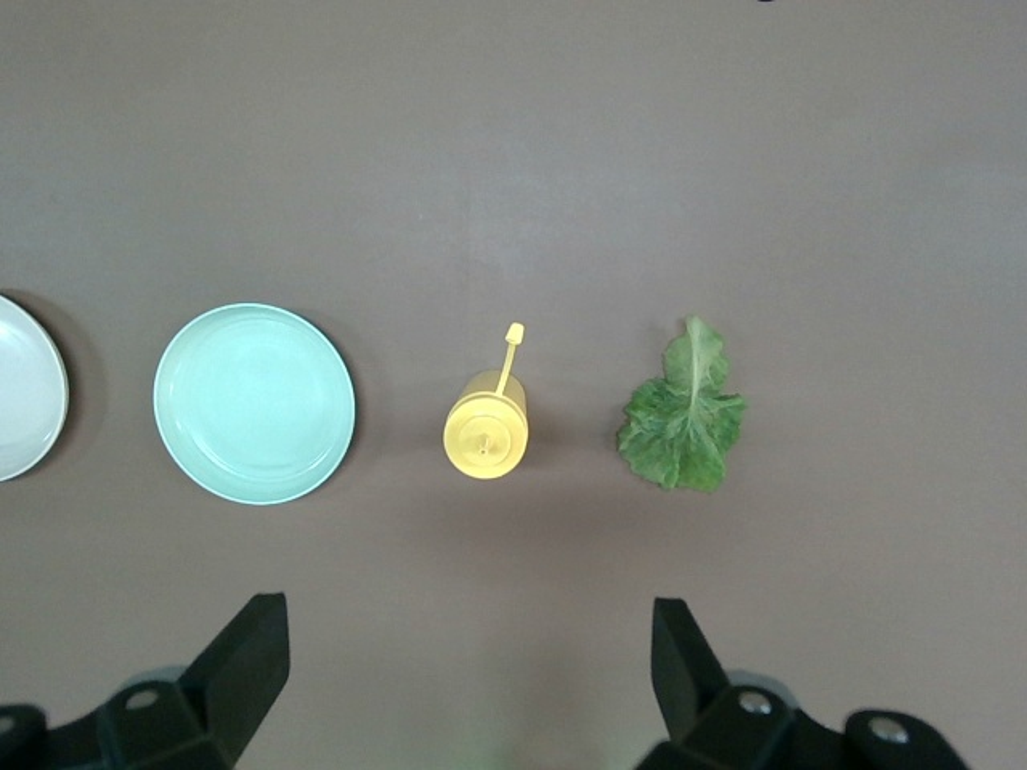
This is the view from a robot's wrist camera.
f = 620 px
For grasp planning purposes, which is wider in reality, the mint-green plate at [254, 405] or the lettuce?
mint-green plate
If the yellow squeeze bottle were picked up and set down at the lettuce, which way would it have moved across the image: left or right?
right
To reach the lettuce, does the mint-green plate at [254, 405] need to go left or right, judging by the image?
right
